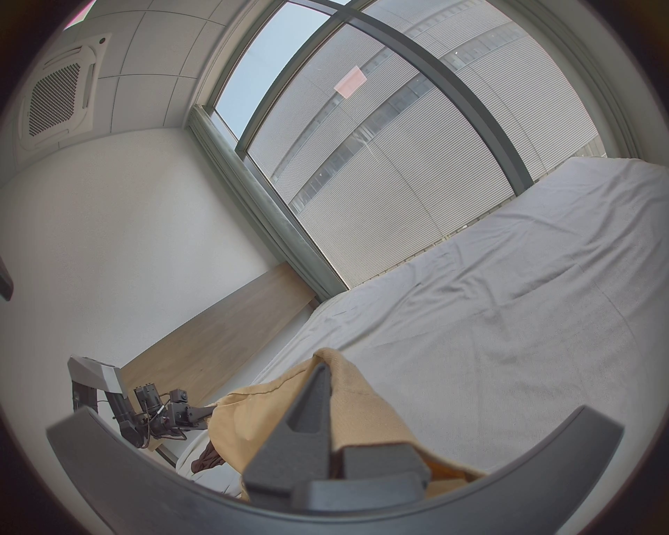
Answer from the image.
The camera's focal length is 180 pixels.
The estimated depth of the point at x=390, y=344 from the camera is 471 mm.
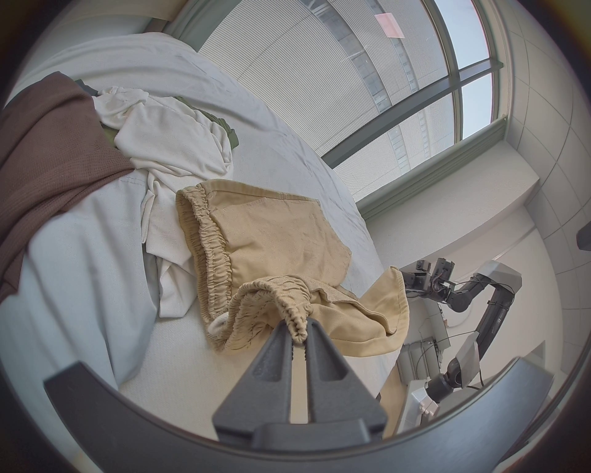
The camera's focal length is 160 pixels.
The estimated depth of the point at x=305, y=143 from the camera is 1054 mm.
